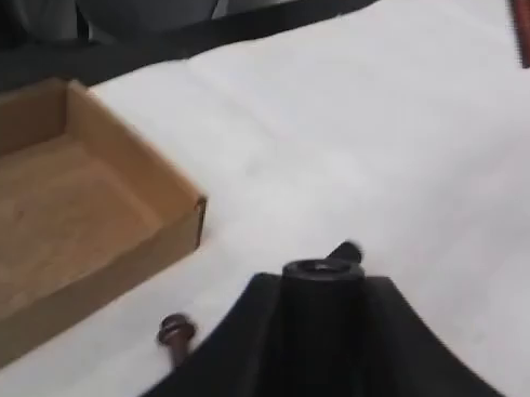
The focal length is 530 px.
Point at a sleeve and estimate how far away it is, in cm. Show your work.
Location: (320, 349)
Endpoints: (281, 342), (362, 342)
Size in pixels = 362 - 281 = 81 px
True size ≈ 1.6 cm
Depth = focal length * true size / size in pixels = 530 * 1.6 / 81 = 10.5 cm
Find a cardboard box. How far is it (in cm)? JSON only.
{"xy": [110, 270], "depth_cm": 28.3}
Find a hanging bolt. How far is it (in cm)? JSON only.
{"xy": [520, 10], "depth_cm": 18.2}
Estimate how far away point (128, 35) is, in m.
0.983
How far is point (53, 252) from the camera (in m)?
0.317
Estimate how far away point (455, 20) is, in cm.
70.3
